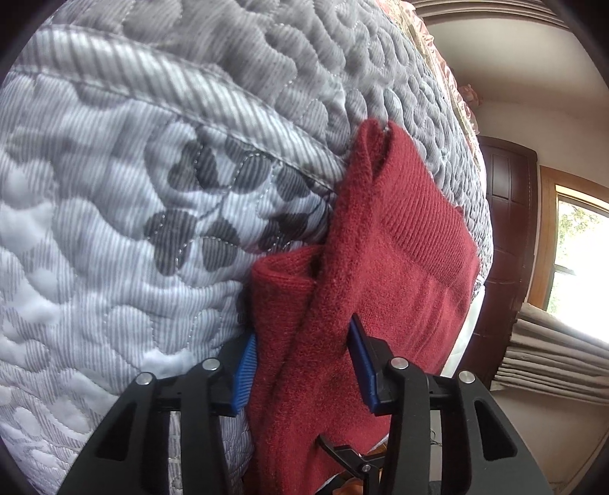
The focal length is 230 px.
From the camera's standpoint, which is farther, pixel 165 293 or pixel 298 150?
pixel 298 150

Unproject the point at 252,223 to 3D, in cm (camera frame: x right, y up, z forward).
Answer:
(-1.9, 1.3, 8.4)

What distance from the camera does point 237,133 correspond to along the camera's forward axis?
0.07 meters

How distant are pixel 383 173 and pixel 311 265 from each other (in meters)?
0.06

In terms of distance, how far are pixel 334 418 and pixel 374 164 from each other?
0.16 m

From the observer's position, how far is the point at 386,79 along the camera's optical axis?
10.5 centimetres

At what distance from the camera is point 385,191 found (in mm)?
111

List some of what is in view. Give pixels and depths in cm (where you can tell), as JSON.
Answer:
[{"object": "dark wooden door", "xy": [510, 213]}, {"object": "dark red knit sweater", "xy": [400, 248], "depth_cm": 14.2}, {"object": "window", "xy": [579, 259]}, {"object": "grey quilted bedspread", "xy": [114, 190], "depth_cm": 4.9}]

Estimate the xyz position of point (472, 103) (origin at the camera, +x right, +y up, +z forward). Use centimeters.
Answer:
(124.4, 115.2, 109.1)

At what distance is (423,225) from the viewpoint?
0.14 metres

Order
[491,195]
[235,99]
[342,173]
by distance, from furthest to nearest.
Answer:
[491,195] > [342,173] > [235,99]

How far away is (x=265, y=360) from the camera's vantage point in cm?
9.6

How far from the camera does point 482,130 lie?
45.88 inches

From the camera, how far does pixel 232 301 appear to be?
3.44 inches

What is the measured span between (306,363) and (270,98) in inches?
4.29

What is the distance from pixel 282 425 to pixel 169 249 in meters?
0.10

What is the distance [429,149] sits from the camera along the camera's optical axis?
0.15m

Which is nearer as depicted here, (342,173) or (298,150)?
(298,150)
